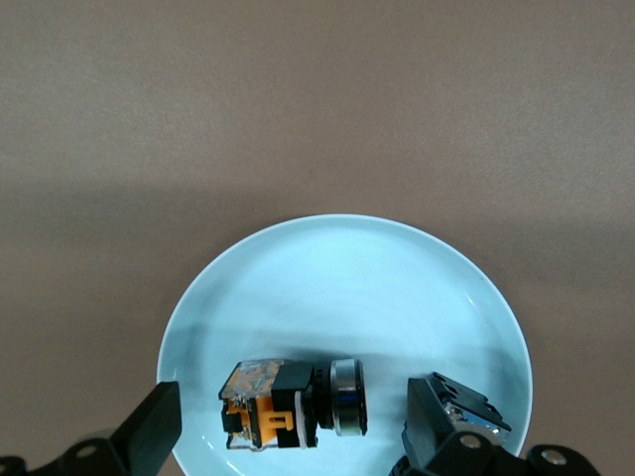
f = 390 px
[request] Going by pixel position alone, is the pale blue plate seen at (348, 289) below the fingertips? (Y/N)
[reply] N.
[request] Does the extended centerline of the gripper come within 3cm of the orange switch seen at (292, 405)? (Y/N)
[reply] Y
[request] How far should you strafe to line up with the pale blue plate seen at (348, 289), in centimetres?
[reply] 2.5cm to the right, more or less.
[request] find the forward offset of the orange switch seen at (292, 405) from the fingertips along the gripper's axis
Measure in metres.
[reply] Something like 0.006m.
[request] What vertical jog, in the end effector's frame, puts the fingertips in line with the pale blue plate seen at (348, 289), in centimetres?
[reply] Go 3.5cm up.
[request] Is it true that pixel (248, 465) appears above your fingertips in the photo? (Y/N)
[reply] N.
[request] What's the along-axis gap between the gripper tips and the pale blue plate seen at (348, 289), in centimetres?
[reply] Close to 3.7cm.
